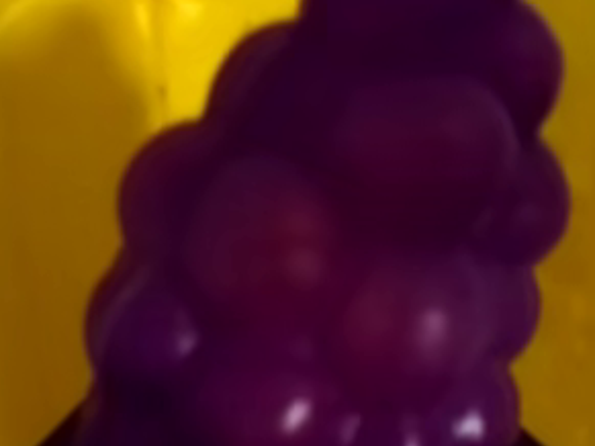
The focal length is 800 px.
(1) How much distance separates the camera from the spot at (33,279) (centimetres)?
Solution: About 24.4 centimetres.
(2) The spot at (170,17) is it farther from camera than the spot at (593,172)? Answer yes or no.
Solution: Yes.
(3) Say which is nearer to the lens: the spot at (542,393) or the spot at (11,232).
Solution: The spot at (542,393).
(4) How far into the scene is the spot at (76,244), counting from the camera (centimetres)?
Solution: About 24.7 centimetres.
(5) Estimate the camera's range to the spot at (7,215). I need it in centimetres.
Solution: About 24.2 centimetres.
